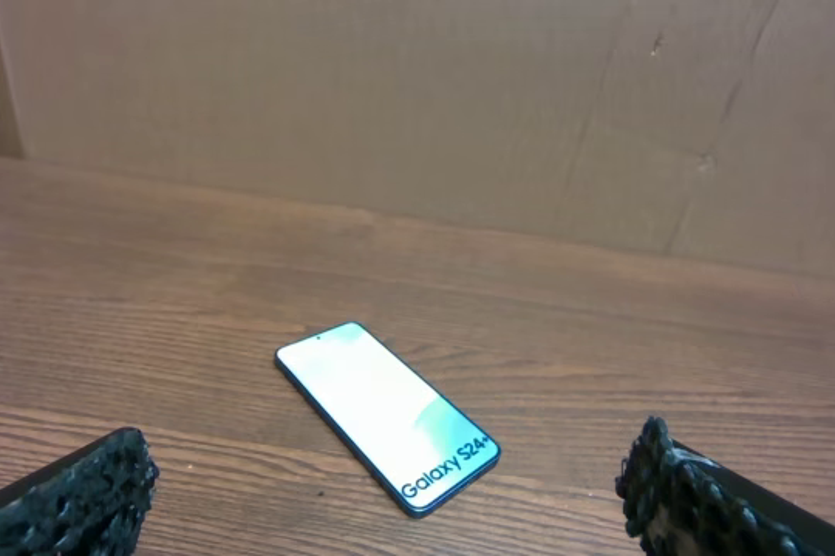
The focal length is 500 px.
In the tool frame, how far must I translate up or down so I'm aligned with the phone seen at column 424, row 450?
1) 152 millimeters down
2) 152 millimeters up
1
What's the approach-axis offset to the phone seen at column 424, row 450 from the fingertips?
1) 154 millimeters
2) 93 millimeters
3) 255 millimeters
1
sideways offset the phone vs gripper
17 millimeters right.
